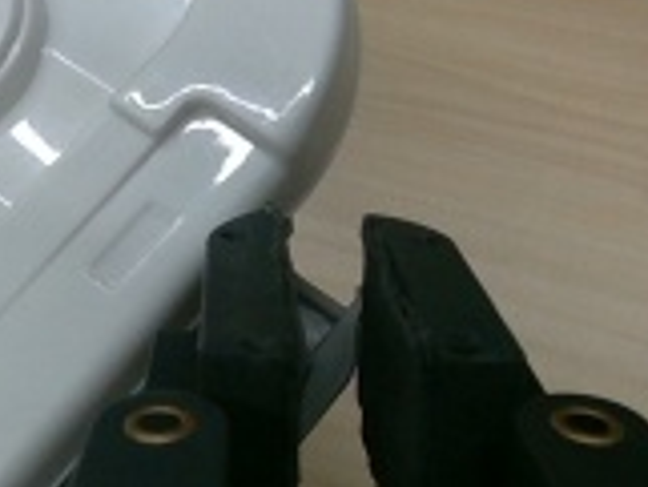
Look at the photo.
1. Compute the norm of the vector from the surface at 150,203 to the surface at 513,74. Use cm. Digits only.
18.2
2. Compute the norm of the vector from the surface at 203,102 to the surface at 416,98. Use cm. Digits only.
15.5
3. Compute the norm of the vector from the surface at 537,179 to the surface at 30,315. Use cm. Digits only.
18.2
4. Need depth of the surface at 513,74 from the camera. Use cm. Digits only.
26.9
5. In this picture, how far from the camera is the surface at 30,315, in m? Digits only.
0.101
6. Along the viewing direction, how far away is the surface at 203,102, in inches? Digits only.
4.7
